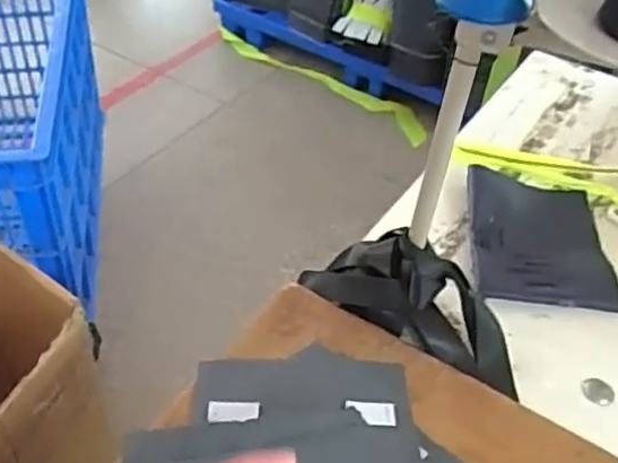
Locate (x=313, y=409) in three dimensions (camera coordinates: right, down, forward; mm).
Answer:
(3, 132, 535)

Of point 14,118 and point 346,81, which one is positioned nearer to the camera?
point 14,118

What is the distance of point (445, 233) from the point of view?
2.375ft

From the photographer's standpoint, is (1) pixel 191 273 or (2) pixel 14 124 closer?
(1) pixel 191 273

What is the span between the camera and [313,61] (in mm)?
2892

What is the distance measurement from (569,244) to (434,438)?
0.884 feet

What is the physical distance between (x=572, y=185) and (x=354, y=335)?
32.5 cm

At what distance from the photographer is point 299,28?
284.8 cm

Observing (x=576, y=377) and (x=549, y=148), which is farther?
(x=549, y=148)

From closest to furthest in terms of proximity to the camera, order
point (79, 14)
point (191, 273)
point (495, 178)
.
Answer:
point (495, 178) → point (191, 273) → point (79, 14)

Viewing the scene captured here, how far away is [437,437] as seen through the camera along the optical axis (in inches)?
21.32

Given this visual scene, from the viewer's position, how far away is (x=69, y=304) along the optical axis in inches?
34.95

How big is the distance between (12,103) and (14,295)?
1557 mm

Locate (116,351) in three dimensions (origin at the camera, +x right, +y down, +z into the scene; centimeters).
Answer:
(-42.0, 26.3, 156.5)

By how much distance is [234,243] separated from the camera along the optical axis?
80.62 inches

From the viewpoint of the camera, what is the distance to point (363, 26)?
2.31 meters

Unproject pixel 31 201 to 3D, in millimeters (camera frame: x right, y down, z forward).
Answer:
(-439, -47, 1126)

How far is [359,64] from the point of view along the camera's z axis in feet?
8.42

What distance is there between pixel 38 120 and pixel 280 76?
97.8 centimetres

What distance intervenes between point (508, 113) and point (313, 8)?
2096 millimetres

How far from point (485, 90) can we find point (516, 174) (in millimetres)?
148

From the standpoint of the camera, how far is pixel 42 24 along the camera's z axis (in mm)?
2207

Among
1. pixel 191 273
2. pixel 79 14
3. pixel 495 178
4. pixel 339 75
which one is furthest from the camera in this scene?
pixel 339 75
